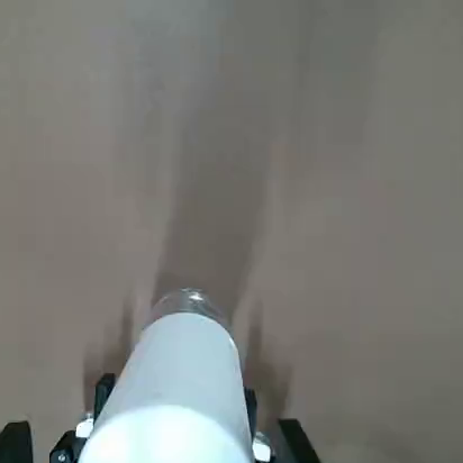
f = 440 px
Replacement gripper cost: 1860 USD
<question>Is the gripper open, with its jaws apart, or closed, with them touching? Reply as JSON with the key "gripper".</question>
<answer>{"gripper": "open"}</answer>
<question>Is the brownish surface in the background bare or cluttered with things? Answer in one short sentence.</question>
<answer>The brownish surface looks bare.</answer>
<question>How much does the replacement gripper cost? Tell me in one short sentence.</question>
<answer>The replacement gripper costs 1860 USD.</answer>
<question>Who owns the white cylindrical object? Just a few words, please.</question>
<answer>Can't tell from the photo.</answer>
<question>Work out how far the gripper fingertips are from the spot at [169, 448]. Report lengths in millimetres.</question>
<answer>24</answer>
